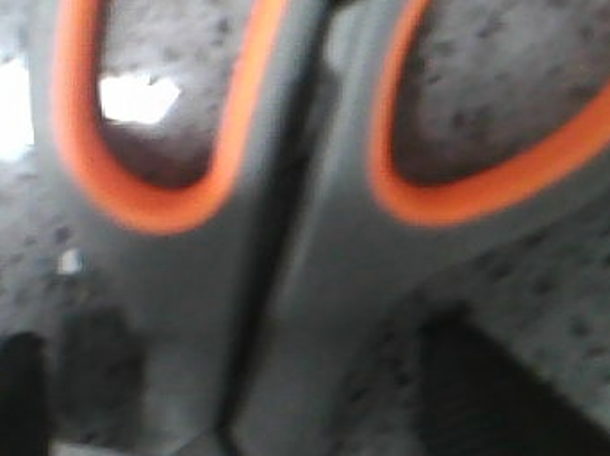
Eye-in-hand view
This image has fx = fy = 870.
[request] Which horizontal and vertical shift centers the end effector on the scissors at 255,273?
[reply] right 0.001 m / up 0.018 m
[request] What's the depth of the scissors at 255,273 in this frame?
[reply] approx. 0.111 m
